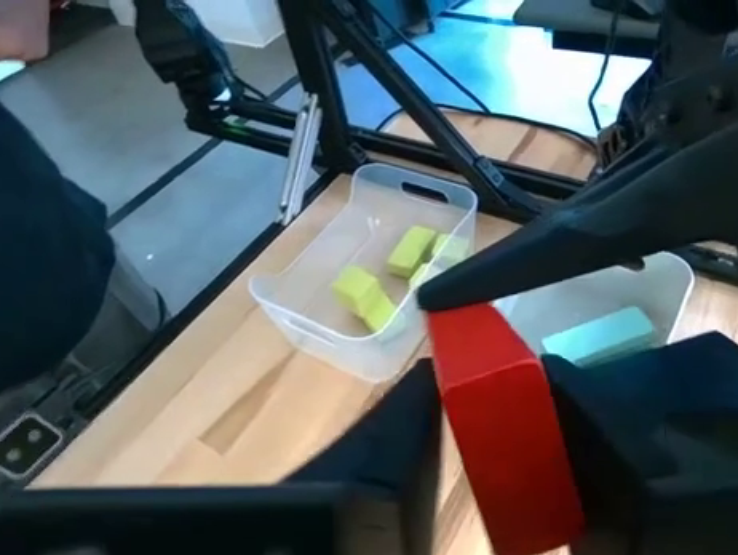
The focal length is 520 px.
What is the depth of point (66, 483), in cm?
42.6
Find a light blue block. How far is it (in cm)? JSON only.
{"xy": [617, 335], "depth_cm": 44.3}
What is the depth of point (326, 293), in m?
0.536
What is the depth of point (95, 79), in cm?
286.1
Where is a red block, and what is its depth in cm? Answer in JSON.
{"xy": [492, 381], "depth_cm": 7.2}
